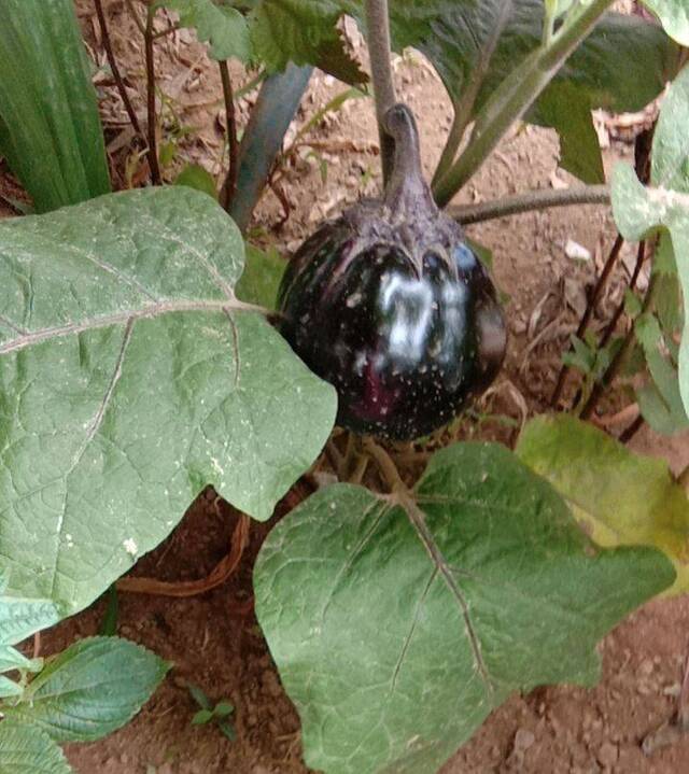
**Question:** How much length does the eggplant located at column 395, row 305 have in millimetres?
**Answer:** About 122 millimeters, I think.

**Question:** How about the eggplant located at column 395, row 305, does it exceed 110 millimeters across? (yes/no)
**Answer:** no

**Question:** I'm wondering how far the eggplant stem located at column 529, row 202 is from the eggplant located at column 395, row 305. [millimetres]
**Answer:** 89 millimeters or so.

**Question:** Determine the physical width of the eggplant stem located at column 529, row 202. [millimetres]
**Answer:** I'd say 8 millimeters.

